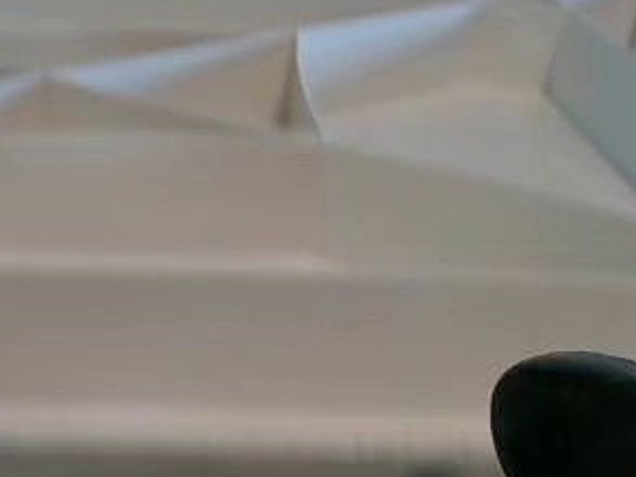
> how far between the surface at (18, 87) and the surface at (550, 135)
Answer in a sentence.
In the real scene, the surface at (18, 87) and the surface at (550, 135) are separated by 16.1 cm, point to point.
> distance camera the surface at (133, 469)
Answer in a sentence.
From the viewpoint of this photo, the surface at (133, 469) is 12.6 cm away.
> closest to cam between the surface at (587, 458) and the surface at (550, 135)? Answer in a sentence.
Comparing the surface at (587, 458) and the surface at (550, 135), the smaller distance from the camera belongs to the surface at (587, 458).
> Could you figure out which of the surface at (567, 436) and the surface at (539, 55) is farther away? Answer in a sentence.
As for the surface at (567, 436) and the surface at (539, 55), the farther away is the surface at (539, 55).
